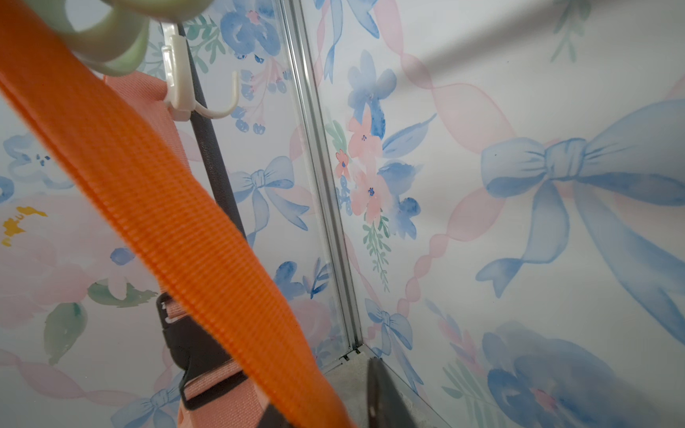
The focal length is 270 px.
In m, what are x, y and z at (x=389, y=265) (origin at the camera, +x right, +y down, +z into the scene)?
(0.082, 0.085, 0.464)

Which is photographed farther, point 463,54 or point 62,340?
point 62,340

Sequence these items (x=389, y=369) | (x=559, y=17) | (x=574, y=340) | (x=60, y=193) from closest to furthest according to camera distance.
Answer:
(x=559, y=17)
(x=574, y=340)
(x=60, y=193)
(x=389, y=369)

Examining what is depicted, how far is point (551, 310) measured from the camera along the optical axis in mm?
251

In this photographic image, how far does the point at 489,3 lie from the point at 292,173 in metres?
0.39

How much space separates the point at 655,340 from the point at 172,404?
2.144 ft

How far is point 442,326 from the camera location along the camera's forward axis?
1.261 ft

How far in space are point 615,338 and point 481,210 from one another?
144 mm

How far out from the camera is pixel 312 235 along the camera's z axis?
57.3 cm

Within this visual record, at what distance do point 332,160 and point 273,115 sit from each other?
13.7 centimetres

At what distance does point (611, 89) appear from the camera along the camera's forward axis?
189 millimetres

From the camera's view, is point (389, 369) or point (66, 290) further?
point (389, 369)

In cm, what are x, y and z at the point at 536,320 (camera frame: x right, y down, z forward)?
(19.6, 10.0, 26.6)

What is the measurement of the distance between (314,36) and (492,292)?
488 millimetres

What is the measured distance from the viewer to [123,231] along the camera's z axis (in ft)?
0.17

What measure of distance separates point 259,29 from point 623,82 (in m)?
0.50

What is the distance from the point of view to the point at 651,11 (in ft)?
0.55

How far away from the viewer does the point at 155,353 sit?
450 millimetres

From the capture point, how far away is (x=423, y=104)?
0.33 meters

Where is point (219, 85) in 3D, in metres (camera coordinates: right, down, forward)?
(-0.209, -0.202, 0.455)

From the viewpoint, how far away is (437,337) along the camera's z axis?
1.304 feet

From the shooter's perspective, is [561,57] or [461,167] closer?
[561,57]

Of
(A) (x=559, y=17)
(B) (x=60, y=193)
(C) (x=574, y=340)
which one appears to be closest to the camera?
(A) (x=559, y=17)
